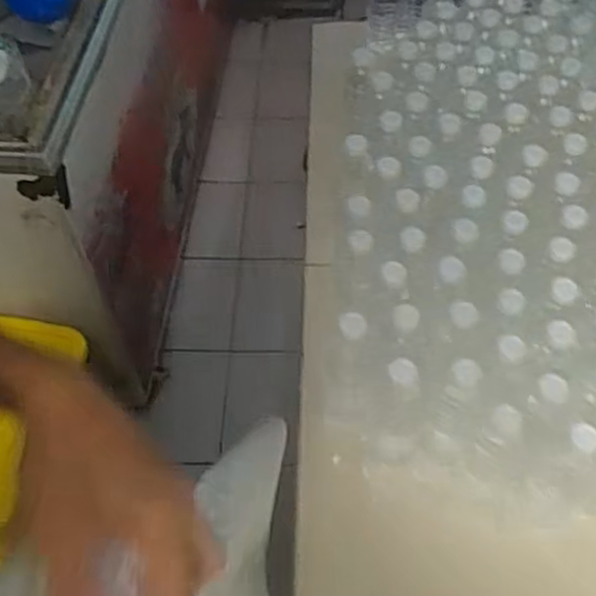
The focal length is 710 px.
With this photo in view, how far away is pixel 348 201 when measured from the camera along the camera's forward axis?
0.842 metres

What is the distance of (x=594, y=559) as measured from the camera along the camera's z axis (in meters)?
0.858

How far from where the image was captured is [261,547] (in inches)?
26.63

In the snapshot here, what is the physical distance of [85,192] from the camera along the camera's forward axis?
1234 millimetres

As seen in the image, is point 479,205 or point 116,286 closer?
point 479,205

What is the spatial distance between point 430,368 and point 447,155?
295mm

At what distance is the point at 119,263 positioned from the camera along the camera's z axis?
4.619 feet

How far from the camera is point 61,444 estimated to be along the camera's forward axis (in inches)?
14.83

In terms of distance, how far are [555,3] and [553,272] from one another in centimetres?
57.5

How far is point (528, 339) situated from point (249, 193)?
1632 mm

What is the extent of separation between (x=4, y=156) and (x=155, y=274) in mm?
708

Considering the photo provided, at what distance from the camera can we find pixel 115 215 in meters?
1.353

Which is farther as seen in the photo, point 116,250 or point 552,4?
point 116,250

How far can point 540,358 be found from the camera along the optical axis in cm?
71.1

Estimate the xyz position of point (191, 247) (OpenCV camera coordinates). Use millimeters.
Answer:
(-326, -154, 2180)

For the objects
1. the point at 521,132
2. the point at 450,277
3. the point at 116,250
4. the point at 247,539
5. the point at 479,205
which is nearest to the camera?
the point at 247,539

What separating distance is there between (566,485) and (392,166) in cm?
41.8

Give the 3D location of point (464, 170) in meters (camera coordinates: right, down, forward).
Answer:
(0.206, -0.157, 0.873)

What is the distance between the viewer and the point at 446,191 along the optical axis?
0.869 meters

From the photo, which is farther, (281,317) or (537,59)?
(281,317)

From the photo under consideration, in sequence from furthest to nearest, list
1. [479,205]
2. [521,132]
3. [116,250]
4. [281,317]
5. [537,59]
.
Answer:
[281,317]
[116,250]
[537,59]
[521,132]
[479,205]

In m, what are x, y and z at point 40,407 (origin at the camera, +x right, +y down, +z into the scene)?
(-0.136, 0.058, 0.382)
